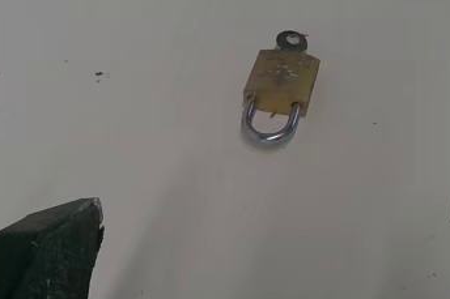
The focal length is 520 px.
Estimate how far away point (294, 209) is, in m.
0.162
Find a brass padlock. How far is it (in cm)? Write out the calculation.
Location: (283, 76)
Opposite edges: (250, 76), (308, 100)
Apparent size = sqrt((308 - 250)^2 + (100 - 76)^2) = 63 px
True size ≈ 2.3 cm
Distance = focal length * true size / apparent size = 520 * 2.3 / 63 = 19.0 cm
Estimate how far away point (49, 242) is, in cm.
7.7
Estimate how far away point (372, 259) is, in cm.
14.8
